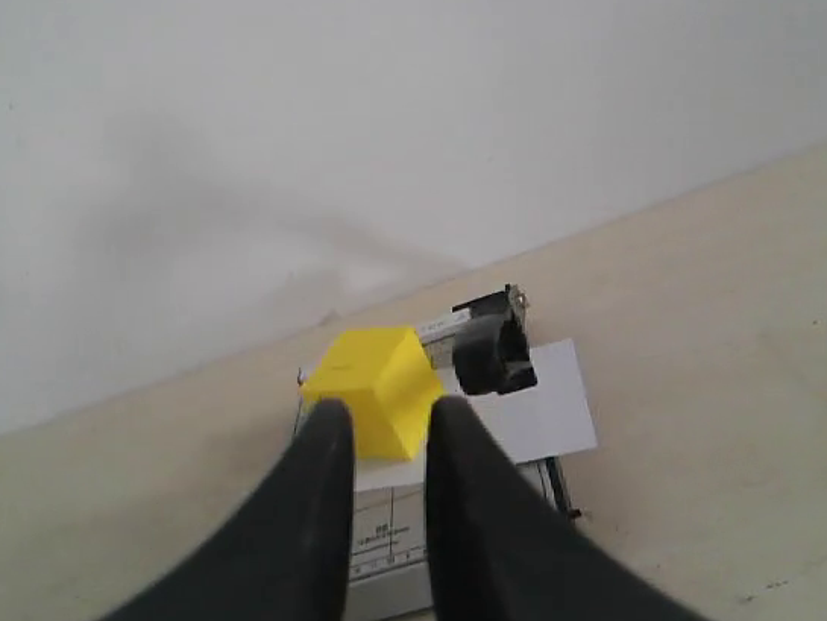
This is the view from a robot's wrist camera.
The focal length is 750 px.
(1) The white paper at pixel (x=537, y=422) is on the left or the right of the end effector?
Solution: Easy: right.
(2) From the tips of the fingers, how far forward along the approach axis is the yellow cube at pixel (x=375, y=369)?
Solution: About 30.2 cm along the axis.
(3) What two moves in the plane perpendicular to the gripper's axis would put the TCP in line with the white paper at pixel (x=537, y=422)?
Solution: Go 9.0 cm right and 17.9 cm down.
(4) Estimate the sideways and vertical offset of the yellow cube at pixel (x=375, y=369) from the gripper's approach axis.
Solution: You'd move 0.6 cm left and 15.7 cm down.
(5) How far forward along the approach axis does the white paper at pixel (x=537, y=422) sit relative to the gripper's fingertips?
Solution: Around 27.8 cm to go.
